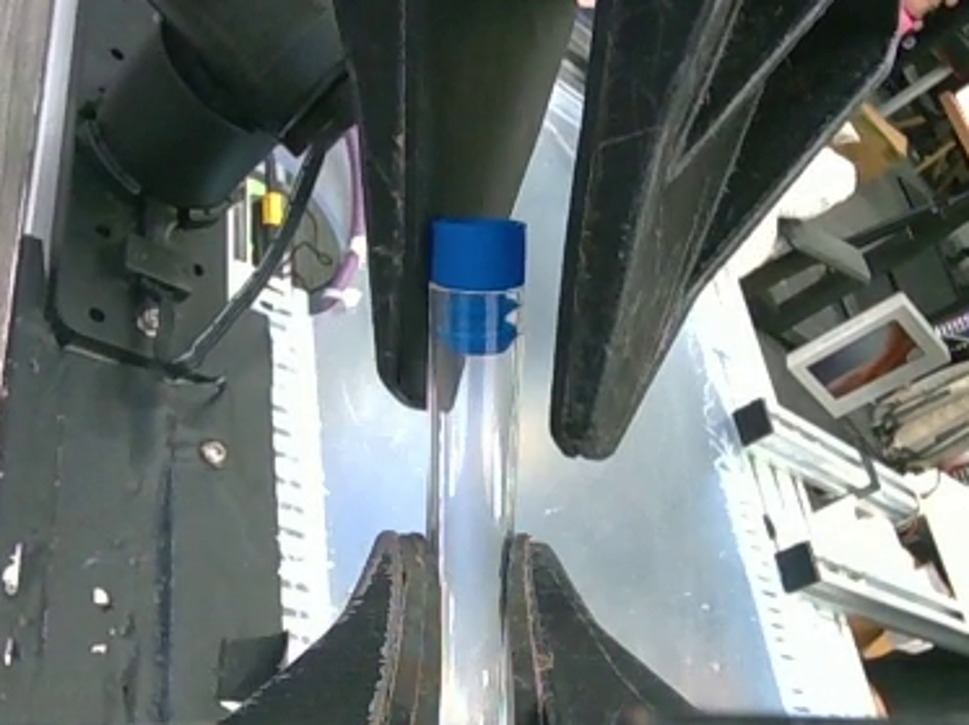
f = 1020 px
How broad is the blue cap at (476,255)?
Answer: I'd say 1.2 cm.
